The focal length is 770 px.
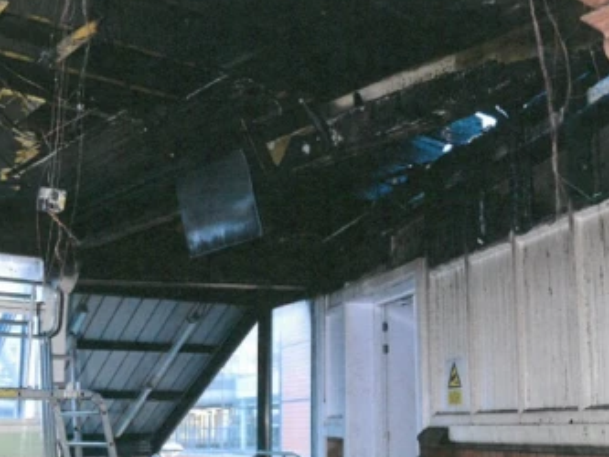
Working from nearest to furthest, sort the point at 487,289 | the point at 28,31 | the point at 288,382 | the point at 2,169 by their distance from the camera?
the point at 28,31, the point at 487,289, the point at 2,169, the point at 288,382

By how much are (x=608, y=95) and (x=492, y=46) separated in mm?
1024

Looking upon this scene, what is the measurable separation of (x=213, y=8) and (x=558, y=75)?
7.24 feet

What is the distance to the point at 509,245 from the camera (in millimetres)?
6209

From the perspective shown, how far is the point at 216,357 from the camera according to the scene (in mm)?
13124

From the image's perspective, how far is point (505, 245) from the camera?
6255mm

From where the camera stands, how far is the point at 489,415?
6.27 meters

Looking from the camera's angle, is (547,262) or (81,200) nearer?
(547,262)

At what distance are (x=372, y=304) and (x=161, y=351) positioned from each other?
477 cm

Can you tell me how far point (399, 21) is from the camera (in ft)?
16.1

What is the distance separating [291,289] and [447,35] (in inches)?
227

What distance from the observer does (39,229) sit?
30.6 feet

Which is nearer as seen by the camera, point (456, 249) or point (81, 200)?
point (456, 249)

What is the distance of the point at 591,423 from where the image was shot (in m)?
5.08

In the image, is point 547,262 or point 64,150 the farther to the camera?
point 64,150

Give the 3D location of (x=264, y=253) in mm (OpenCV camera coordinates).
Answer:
(-477, 310, 9586)

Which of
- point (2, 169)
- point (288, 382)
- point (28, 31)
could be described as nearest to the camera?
point (28, 31)

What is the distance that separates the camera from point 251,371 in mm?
15878

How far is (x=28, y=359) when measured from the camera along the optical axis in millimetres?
8821

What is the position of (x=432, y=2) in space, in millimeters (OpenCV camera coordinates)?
(780, -1367, 4639)

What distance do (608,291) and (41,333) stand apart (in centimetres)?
552

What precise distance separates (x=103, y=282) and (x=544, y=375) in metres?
5.89

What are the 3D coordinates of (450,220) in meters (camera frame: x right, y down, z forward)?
(1.38, -0.08, 7.10)
